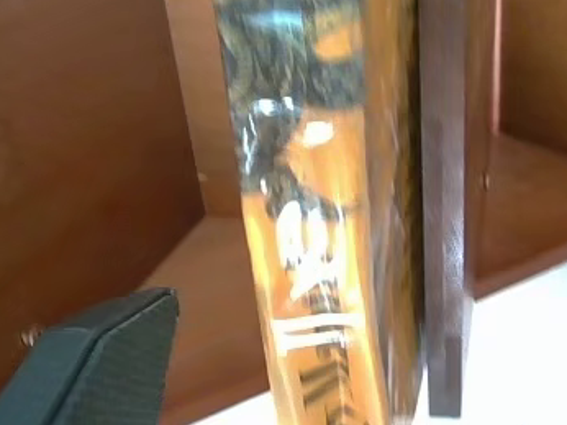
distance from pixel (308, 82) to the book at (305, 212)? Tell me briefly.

The distance is about 2.1 centimetres.

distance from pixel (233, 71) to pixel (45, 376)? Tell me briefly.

The distance is about 4.9 centimetres.

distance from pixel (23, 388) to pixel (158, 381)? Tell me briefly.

The distance is about 2.8 centimetres.

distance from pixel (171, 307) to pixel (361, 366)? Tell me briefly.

The distance is about 3.5 centimetres.

